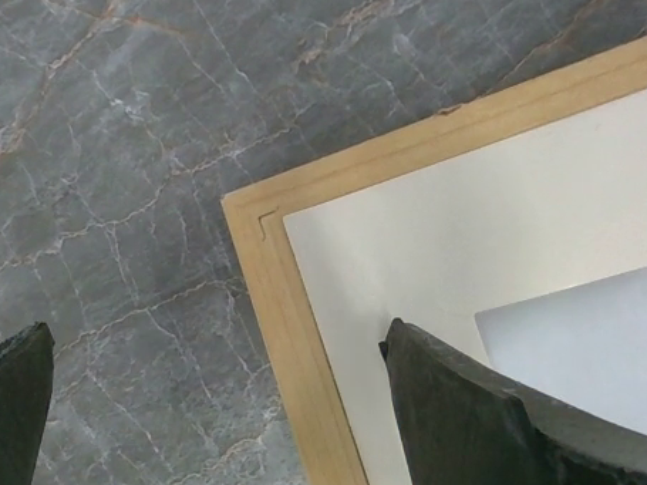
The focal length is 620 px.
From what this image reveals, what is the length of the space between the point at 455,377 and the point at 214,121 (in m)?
0.107

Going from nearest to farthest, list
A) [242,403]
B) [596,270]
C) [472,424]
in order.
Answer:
[472,424]
[596,270]
[242,403]

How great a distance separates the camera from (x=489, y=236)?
159mm

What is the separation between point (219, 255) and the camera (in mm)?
182

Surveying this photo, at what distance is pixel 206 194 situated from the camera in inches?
7.21

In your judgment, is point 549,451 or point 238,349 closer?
point 549,451

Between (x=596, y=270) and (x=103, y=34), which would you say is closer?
(x=596, y=270)

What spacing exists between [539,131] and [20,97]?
159 millimetres

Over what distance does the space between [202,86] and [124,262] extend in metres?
0.060

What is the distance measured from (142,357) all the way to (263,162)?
2.83 inches

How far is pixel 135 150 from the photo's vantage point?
0.188m

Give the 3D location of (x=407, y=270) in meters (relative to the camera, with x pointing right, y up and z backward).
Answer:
(0.021, -0.007, -0.164)

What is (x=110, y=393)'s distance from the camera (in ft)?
0.625

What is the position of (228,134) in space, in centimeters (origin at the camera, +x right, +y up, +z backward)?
(-2.9, 3.2, -18.1)

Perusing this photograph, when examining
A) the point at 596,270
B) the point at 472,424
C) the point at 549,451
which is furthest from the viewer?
the point at 596,270

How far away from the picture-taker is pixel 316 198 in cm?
16.2

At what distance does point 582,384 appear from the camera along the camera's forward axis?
0.529 ft

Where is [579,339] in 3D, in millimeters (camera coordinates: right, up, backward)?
(62, -24, -161)

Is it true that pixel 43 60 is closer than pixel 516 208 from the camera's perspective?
No

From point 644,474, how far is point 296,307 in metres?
0.103

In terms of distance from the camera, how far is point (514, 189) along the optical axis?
0.155 meters

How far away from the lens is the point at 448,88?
169 mm

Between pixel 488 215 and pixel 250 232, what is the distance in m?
0.059
